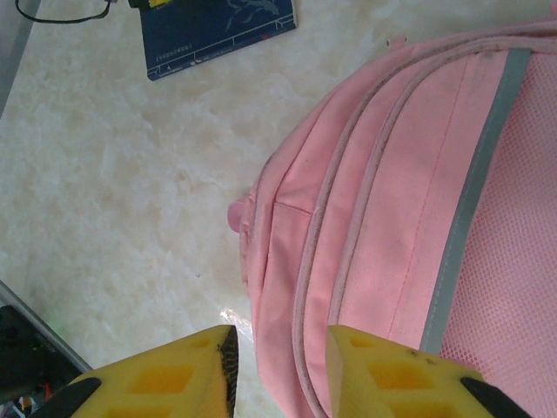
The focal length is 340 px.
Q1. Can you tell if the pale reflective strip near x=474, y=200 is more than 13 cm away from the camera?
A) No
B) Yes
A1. B)

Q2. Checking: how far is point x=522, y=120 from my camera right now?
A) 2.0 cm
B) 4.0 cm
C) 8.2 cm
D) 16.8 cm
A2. D)

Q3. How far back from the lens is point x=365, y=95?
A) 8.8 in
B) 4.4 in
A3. A)

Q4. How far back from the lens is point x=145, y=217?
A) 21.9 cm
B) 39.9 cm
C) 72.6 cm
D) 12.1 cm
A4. B)

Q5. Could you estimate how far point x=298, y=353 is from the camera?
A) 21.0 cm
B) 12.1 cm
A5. A)

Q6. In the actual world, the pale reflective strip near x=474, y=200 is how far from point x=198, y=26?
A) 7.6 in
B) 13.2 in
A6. B)

